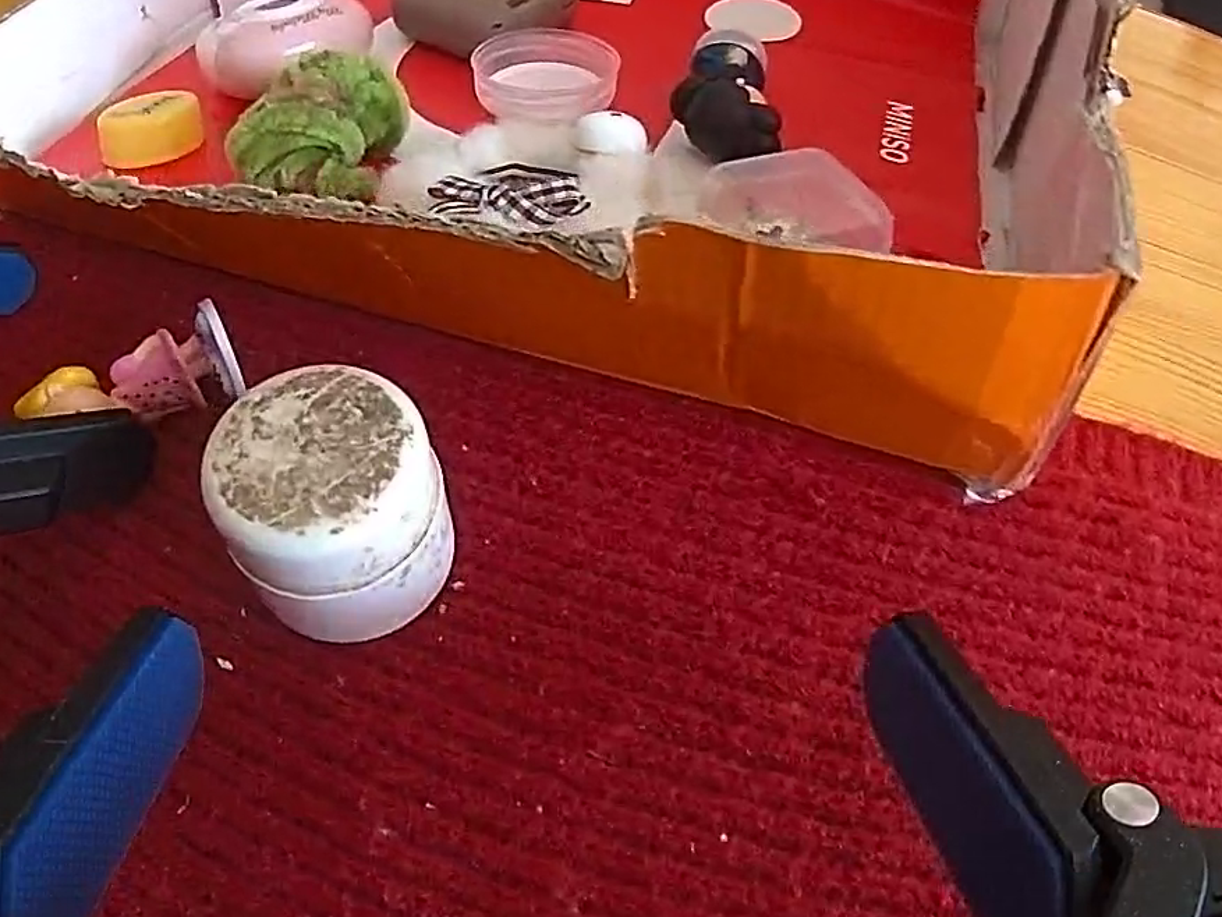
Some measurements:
Operator: need width of the white lid seen at (322, 480)
Robot: 3.3cm
